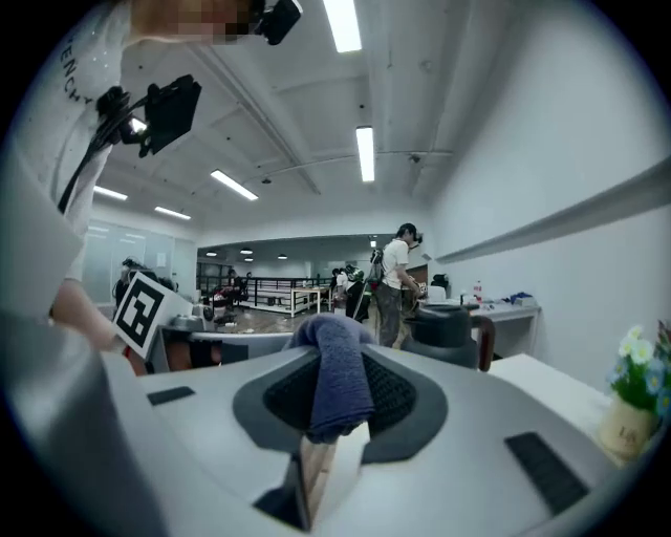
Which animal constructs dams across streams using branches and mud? The beaver constructs dams across streams using branches and mud.
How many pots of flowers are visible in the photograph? There is one pot of flowers visible.
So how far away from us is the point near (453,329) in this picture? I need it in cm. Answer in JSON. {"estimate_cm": 20}
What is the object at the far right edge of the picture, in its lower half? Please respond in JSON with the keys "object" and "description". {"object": "potted flowers", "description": "white and blue flowers with green leaves in a cream-coloured pot"}
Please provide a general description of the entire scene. The photograph shows a large indoor workspace with white walls, a white ceiling and long ceiling lights, viewed through a wide-angle lens. Grey gripper equipment fills the foreground, and a person with a black-and-white marker device stands close by on the left. Further back, another person in a white top stands near a desk and a dark chair, with more people and equipment in the distance.
